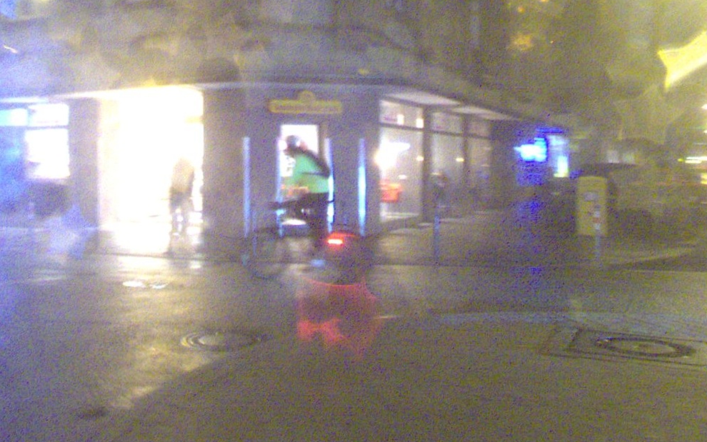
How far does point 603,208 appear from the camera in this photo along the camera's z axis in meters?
16.2

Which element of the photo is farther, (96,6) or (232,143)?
(96,6)

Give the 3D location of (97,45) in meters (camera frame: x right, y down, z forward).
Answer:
(-5.82, -3.88, 15.37)

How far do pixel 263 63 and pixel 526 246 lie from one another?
6083 mm

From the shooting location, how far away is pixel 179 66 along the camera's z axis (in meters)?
14.7

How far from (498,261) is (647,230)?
18.8 ft

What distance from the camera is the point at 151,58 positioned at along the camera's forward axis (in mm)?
15039

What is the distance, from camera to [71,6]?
15.6 m

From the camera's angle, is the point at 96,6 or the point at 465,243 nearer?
the point at 465,243

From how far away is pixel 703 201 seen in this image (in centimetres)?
1883

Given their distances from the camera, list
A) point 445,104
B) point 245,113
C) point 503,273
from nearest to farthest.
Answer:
point 503,273, point 245,113, point 445,104

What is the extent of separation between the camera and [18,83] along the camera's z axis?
16.7 metres

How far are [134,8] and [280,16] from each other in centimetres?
348

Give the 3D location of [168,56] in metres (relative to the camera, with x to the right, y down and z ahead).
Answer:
(-3.99, -3.46, 14.84)

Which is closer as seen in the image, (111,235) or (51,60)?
(111,235)

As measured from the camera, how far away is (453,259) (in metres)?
12.6

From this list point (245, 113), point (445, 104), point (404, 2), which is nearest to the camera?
point (245, 113)

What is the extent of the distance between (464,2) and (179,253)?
13.9 meters

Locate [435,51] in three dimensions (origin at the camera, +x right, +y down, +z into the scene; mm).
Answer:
(2181, -4424, 19571)

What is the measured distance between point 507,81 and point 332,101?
50.9 ft

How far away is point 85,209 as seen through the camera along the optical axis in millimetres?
15876

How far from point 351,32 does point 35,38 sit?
8.01 metres

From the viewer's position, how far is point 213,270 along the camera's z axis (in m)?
14.5
